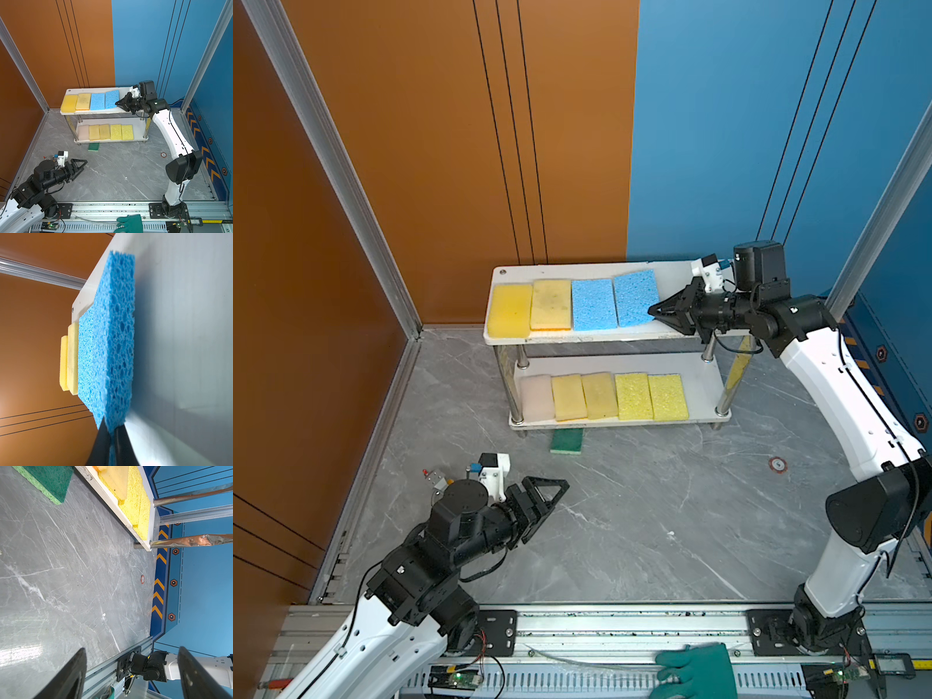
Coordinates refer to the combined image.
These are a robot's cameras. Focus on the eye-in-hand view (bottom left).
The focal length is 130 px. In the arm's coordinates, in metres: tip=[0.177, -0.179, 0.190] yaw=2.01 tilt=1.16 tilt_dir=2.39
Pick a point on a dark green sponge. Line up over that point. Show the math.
Dark green sponge: pixel (47, 481)
Spot straight below the gripper: (3, 615)
Error right in the picture ≈ 0.059 m
Error up in the picture ≈ 0.175 m
Picture right, in the arm's axes = (cos(yaw), sin(yaw)) = (cos(2.01), sin(2.01)) = (-0.425, 0.905)
Picture up, in the arm's axes = (-sin(yaw), cos(yaw)) = (-0.905, -0.425)
Move = error right × picture right + error up × picture up = 0.059 × (-0.425, 0.905) + 0.175 × (-0.905, -0.425) = (-0.183, -0.021) m
Target = tip + move = (0.177, -0.179) + (-0.183, -0.021) = (-0.006, -0.200) m
Length of the move = √((-0.183)² + (-0.021)²) = 0.184 m
Lined up already (within 0.02 m)? 0.184 ≥ 0.02, so no
